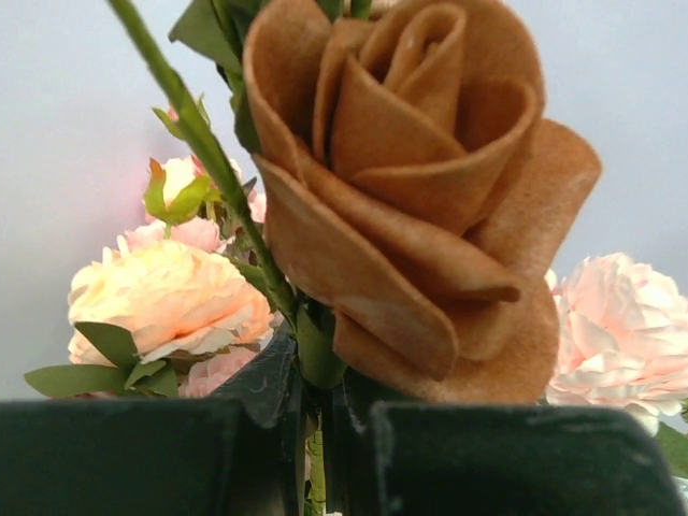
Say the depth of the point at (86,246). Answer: It's 27.6 centimeters away.
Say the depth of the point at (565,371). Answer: It's 14.6 centimeters away.
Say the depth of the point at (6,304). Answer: It's 23.7 centimeters away.
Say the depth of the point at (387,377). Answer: It's 8.1 centimeters away.
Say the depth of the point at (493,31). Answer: It's 7.3 centimeters away.
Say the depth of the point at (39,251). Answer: It's 24.9 centimeters away.
